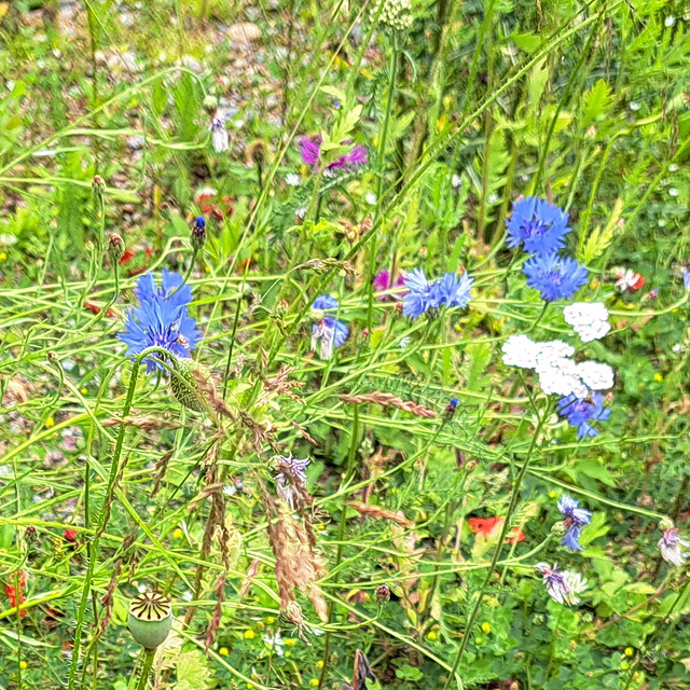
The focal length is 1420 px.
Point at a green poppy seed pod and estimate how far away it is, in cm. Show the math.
Pixel: (150, 619)
Edges: (148, 650), (151, 592)
Span in the image = √((151 - 148)² + (650 - 592)²) = 58 px
Physical span ≈ 2.0 cm
Distance = focal length · physical span / span in the image = 1420 · 2.0 / 58 = 49.0 cm
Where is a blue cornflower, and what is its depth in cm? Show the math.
Pixel: (161, 318)
Edges: (153, 370), (165, 270)
Span in the image = √((165 - 153)² + (370 - 270)²) = 101 px
Physical span ≈ 4.1 cm
Distance = focal length · physical span / span in the image = 1420 · 4.1 / 101 = 57.6 cm
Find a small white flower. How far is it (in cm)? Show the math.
Pixel: (588, 319)
Edges: (565, 307), (609, 330)
Span in the image = √((609 - 565)² + (330 - 307)²) = 50 px
Physical span ≈ 2.5 cm
Distance = focal length · physical span / span in the image = 1420 · 2.5 / 50 = 71.0 cm
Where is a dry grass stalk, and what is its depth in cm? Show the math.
Pixel: (293, 556)
Edges: (262, 486), (321, 619)
Span in the image = √((321 - 262)² + (619 - 486)²) = 145 px
Physical span ≈ 4.7 cm
Distance = focal length · physical span / span in the image = 1420 · 4.7 / 145 = 46.0 cm
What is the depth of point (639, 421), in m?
0.988
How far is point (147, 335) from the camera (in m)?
0.576
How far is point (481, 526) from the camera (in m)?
0.877
